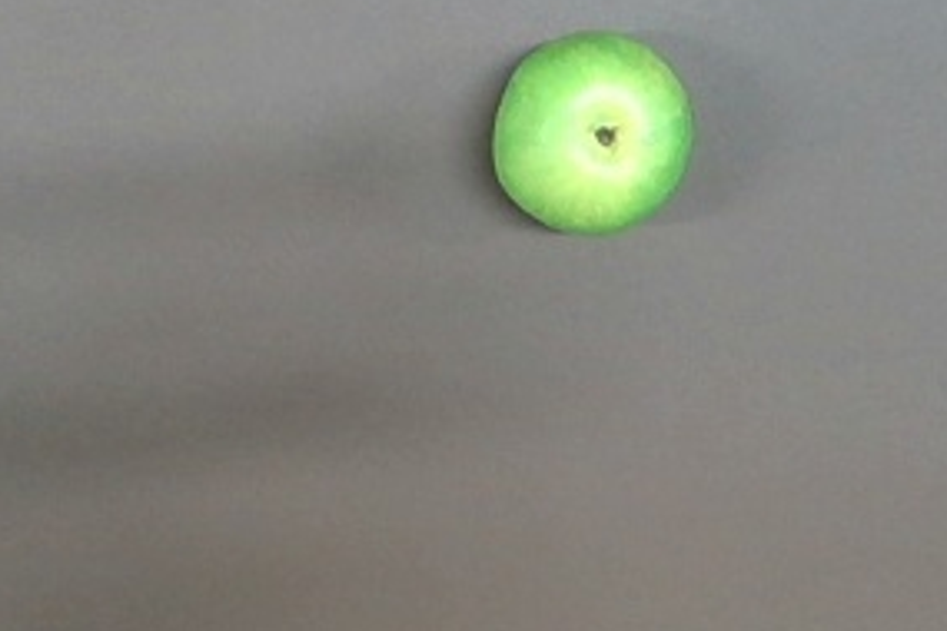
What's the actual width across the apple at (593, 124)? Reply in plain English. The apple at (593, 124) is roughly 78 mm across.
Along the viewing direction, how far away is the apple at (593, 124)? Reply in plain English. Relative to the camera, the apple at (593, 124) sits at a depth of 489 mm.
